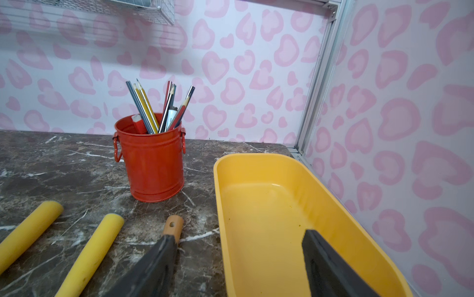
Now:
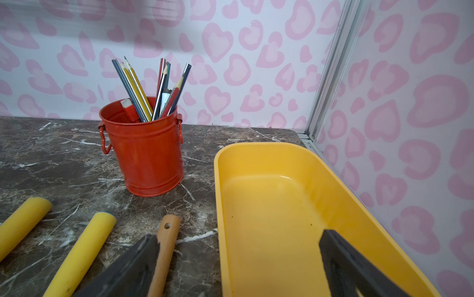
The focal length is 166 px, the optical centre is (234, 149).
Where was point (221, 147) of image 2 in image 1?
[218, 158]
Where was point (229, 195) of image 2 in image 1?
[226, 201]
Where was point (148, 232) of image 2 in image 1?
[153, 232]
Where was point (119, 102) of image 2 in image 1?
[130, 116]
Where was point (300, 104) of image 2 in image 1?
[289, 121]
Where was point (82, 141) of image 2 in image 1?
[87, 153]
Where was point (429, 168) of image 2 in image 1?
[398, 175]
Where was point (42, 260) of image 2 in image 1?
[56, 257]
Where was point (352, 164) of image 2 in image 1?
[337, 175]
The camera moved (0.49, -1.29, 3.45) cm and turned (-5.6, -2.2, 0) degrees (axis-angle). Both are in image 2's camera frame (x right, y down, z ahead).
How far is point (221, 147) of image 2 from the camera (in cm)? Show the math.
Same point in image 1: (218, 158)
Lens distortion: small
With the camera's turn undone = (218, 158) rotated by (5.6, 2.2, 0) degrees = (224, 142)
Shift in y = 142 - 147 = -5 px, too small to triangulate
Estimated depth: about 38.0 cm
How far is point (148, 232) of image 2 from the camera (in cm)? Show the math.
Same point in image 1: (153, 232)
Lens distortion: small, but non-square pixels can throw off triangulation
Estimated depth: about 21.2 cm
